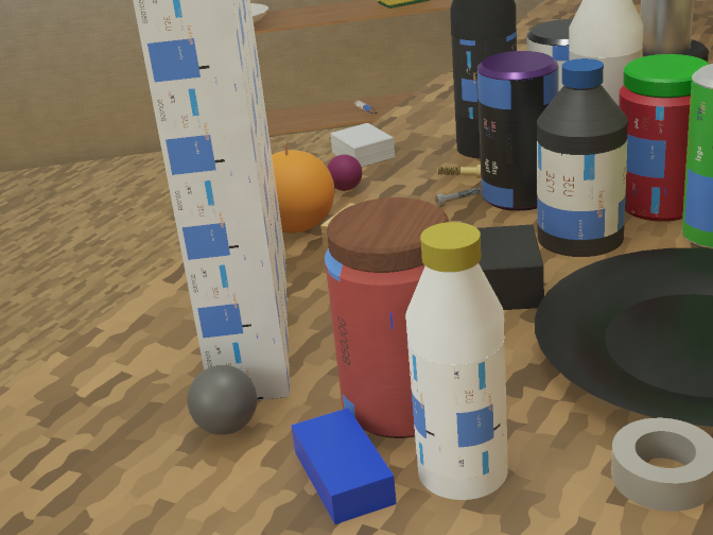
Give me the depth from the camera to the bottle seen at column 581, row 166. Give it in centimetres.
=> ~76.4 cm
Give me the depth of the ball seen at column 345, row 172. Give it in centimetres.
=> ~93.0 cm
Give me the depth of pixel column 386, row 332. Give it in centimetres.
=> ~58.0 cm
